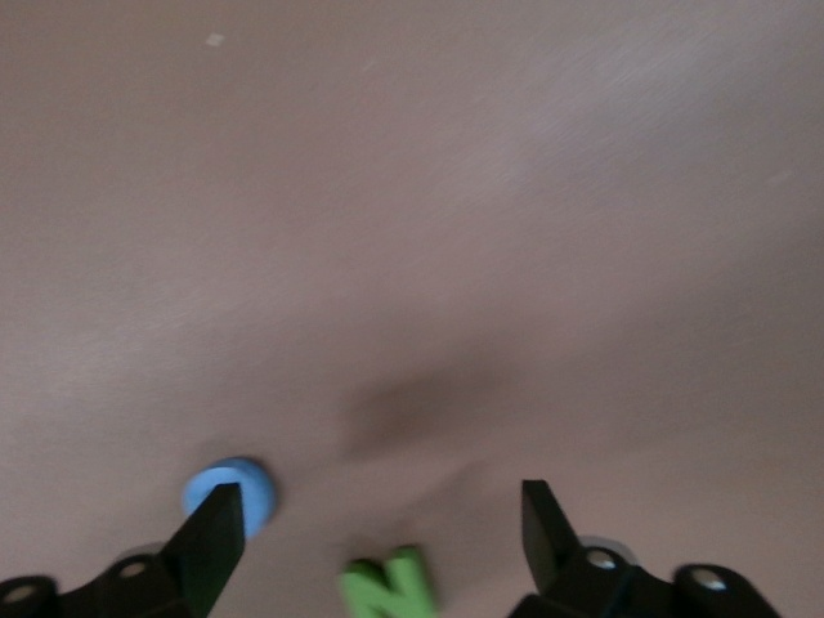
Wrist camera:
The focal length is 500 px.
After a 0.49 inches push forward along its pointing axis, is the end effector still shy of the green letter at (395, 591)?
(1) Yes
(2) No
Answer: (1) Yes
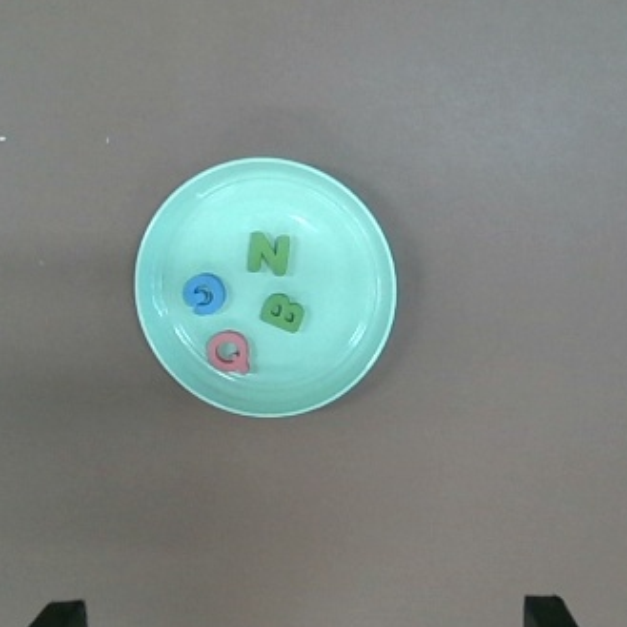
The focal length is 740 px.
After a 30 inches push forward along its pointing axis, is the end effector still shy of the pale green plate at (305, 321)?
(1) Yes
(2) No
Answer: (2) No
